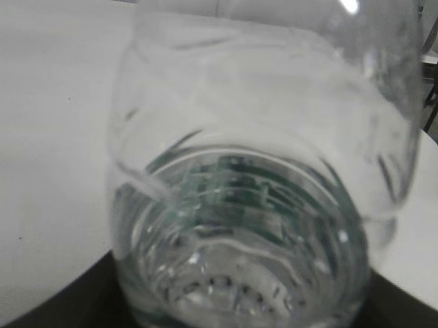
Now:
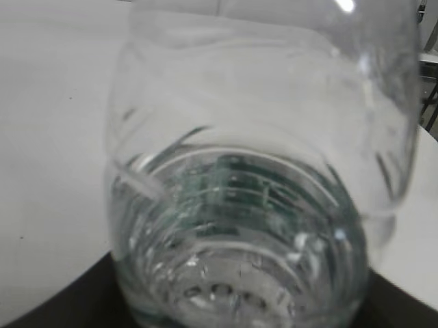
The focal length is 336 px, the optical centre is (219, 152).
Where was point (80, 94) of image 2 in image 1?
[81, 96]
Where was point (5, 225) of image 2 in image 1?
[9, 225]
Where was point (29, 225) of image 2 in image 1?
[32, 226]
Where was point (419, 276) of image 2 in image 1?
[417, 275]
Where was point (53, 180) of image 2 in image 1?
[56, 181]
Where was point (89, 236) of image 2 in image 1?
[91, 237]
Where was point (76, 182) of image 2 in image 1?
[79, 183]
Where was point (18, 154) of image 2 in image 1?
[20, 156]
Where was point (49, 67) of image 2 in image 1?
[50, 70]
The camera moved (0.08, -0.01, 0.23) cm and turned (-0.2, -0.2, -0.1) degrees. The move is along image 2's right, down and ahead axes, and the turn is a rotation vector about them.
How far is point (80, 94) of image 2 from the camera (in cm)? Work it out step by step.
Same point in image 1: (81, 96)
Lens distortion: small
With the camera's turn undone = (81, 96) rotated by (0.2, 0.2, 0.1) degrees = (82, 95)
Disparity in x = 82 - 80 = 2 px, too small to triangulate
Depth by eye ≈ 25.3 cm
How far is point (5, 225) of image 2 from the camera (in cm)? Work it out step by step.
Same point in image 1: (9, 225)
Lens distortion: small
With the camera's turn undone = (9, 225) rotated by (0.2, 0.2, 0.1) degrees = (11, 223)
Disparity in x = 11 - 5 = 6 px, too small to triangulate
Depth by eye ≈ 15.5 cm
